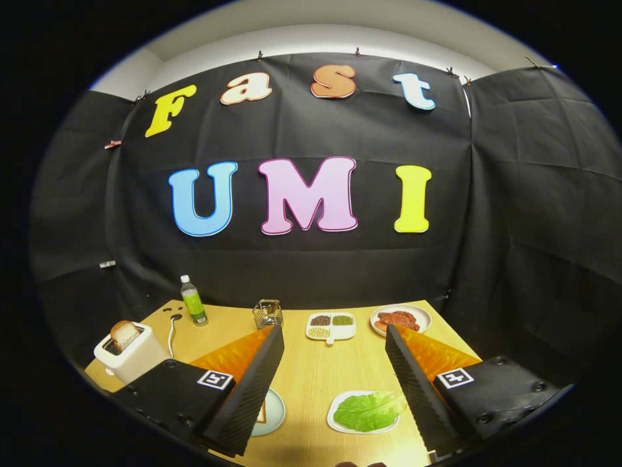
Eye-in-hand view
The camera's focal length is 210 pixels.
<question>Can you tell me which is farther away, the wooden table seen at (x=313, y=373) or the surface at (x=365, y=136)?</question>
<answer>The surface at (x=365, y=136) is deeper.</answer>
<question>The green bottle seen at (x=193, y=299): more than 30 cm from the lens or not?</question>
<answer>yes</answer>
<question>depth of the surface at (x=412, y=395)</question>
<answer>6.4 cm, roughly.</answer>
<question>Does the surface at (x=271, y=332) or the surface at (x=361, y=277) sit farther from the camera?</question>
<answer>The surface at (x=361, y=277) is deeper.</answer>
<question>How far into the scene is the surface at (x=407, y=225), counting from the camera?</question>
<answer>It's 80.0 cm away.</answer>
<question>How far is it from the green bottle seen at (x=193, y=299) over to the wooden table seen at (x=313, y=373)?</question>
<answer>About 48.6 cm apart.</answer>
